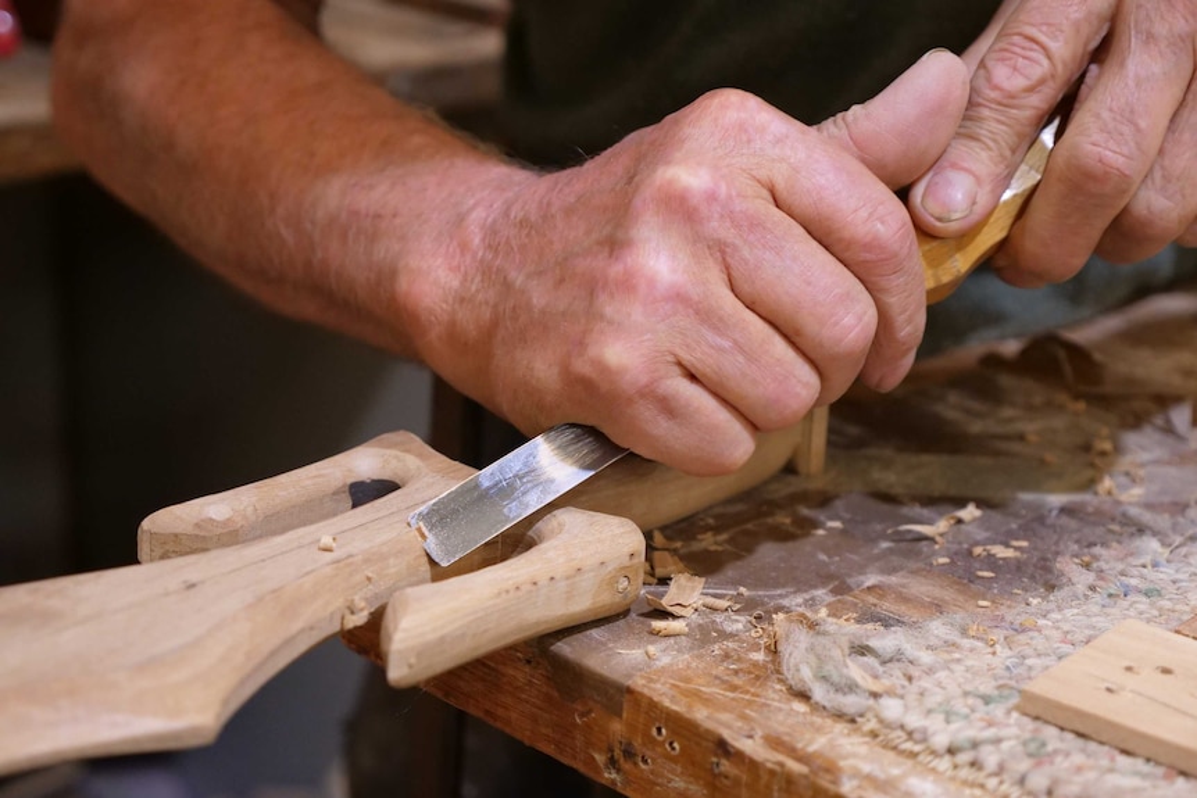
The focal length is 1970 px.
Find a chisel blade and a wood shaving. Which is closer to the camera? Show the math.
Chisel blade: pixel (511, 490), depth ≈ 45.1 cm
Wood shaving: pixel (943, 523), depth ≈ 50.9 cm
Depths: 45.1 < 50.9
Closer to the camera: chisel blade
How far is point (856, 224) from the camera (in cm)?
46.3
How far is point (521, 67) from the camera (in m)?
0.68
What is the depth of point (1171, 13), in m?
0.50
